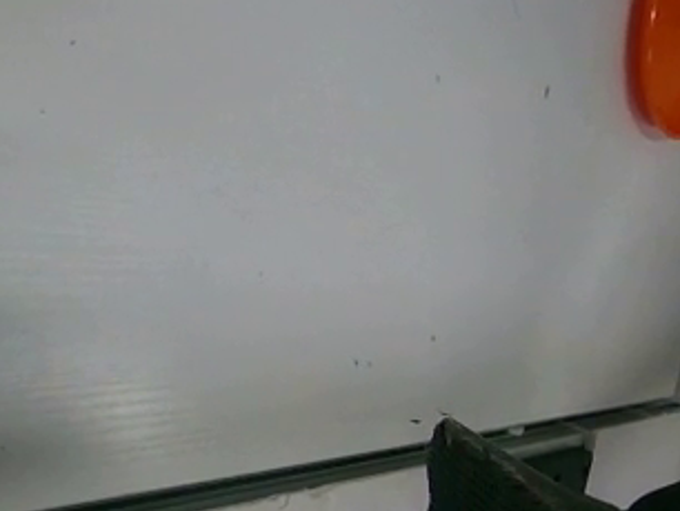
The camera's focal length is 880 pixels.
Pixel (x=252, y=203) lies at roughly 37.1 centimeters from the camera.
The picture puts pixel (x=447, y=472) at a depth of 13.6 centimeters.
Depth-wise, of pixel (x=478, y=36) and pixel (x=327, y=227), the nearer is pixel (x=327, y=227).
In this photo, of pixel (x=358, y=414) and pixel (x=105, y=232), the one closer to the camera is pixel (x=105, y=232).
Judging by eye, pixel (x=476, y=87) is 47.9 centimeters from the camera.
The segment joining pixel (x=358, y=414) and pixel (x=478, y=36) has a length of 20.3 centimeters.
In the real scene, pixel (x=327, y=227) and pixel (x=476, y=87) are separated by 12.6 centimeters, point to point.
